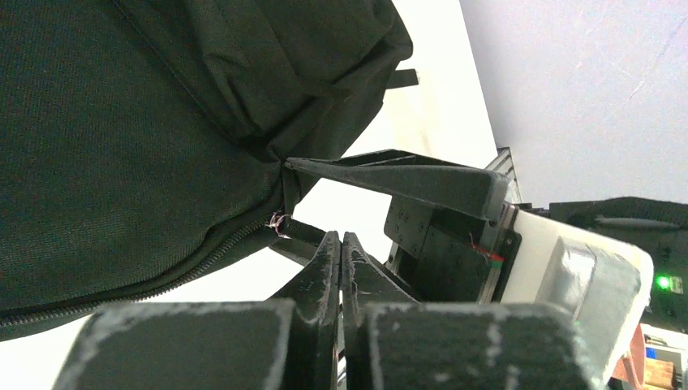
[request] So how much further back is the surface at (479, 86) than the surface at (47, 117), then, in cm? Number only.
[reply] 55
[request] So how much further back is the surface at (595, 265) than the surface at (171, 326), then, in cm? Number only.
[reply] 8
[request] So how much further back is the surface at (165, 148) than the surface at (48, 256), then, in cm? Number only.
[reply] 4
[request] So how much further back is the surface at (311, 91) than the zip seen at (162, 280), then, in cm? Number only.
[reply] 7
